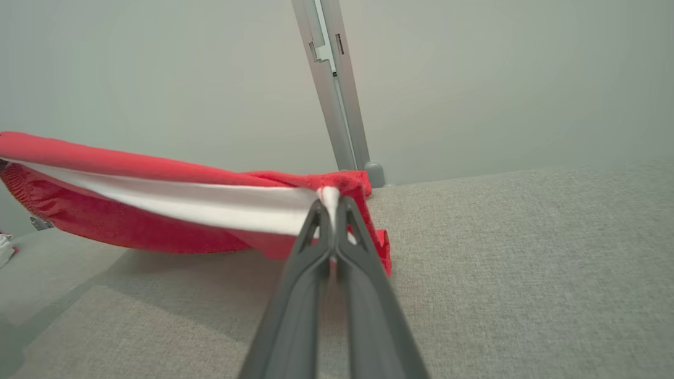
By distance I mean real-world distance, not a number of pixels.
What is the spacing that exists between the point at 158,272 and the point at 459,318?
26.2 cm

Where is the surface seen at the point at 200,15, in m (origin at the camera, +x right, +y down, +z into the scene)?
(-0.250, -0.321, 0.535)

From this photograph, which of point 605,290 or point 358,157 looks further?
point 358,157

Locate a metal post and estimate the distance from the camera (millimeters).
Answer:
(324, 69), 568 millimeters

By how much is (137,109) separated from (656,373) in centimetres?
83.7

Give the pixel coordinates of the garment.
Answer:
(112,208)

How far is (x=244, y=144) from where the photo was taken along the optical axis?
0.671 meters

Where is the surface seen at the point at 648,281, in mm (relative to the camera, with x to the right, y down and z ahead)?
(188, 55, 185)

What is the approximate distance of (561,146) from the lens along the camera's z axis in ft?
1.919

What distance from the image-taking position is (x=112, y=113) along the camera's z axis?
673 mm

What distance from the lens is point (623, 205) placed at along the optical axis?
244 millimetres

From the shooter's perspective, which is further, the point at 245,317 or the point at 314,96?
the point at 314,96

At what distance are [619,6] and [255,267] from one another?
64.0 centimetres

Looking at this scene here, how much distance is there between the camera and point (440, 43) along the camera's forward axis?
52.0cm

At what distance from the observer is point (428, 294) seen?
0.679ft

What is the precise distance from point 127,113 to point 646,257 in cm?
85.6

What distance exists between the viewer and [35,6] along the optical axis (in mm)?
556

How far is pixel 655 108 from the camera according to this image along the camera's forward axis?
20.60 inches

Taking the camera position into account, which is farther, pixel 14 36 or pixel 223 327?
pixel 14 36
